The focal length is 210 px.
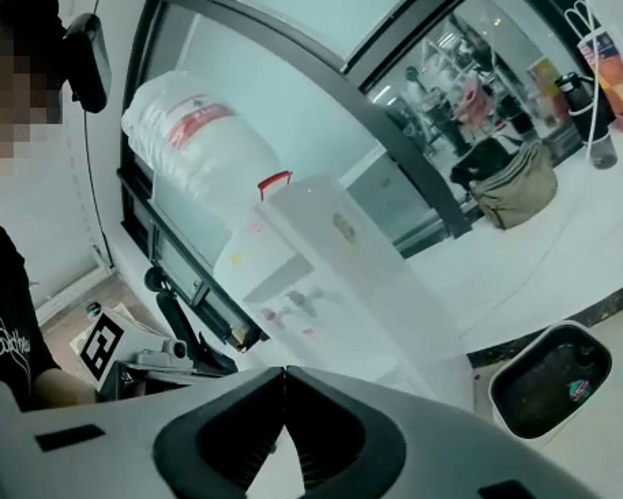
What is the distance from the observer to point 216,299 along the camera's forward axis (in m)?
2.088

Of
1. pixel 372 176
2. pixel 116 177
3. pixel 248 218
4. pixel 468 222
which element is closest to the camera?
pixel 248 218

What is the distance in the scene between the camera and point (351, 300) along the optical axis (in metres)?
0.326

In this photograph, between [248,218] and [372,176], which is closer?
[248,218]

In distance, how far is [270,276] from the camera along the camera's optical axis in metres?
0.381

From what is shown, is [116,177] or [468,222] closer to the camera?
[468,222]

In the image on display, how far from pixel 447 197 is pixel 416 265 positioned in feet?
0.895

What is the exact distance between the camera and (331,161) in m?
0.869

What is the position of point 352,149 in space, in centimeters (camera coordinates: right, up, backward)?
(17.1, 40.8, -81.0)

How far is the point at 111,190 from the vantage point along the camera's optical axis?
5.545 ft

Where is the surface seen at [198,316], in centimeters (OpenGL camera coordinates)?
(-139.1, -82.9, -223.7)

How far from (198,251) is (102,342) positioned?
179.2 cm

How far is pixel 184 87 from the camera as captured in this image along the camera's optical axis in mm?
371

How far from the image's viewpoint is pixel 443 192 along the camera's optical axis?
65.0 cm

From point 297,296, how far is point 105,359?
29.2 centimetres

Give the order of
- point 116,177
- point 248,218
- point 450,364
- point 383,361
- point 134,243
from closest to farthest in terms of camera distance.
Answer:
point 248,218
point 383,361
point 450,364
point 116,177
point 134,243

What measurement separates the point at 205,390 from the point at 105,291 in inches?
156.56

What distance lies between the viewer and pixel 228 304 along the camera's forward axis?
1.703m

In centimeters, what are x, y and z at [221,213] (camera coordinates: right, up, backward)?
(-18.9, 7.9, -41.1)

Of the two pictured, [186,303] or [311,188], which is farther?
[186,303]

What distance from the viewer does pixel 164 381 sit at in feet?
0.367

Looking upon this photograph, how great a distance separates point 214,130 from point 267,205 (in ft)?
0.801

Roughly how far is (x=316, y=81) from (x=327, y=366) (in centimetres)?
90.7
